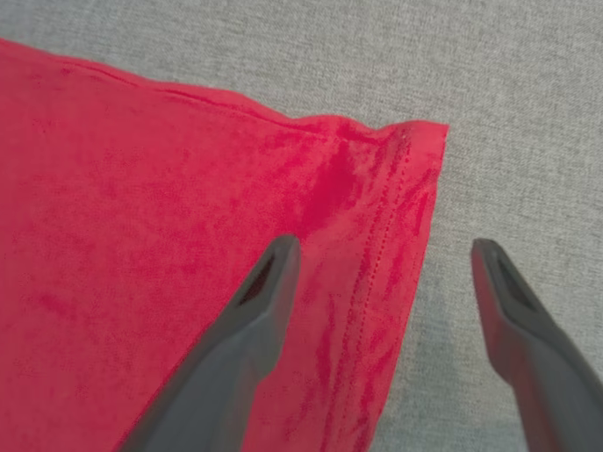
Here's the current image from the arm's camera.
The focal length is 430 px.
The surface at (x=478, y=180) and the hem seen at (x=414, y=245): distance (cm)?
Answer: 3.7cm
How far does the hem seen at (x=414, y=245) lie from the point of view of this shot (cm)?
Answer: 15.2cm
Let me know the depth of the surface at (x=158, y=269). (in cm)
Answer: 16.0cm
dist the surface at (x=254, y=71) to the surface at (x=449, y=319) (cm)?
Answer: 11.9cm
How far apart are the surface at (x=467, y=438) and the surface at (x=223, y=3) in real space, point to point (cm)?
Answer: 18.8cm
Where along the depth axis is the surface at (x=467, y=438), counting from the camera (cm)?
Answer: 15.0cm
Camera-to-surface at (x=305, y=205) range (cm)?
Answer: 15.7cm
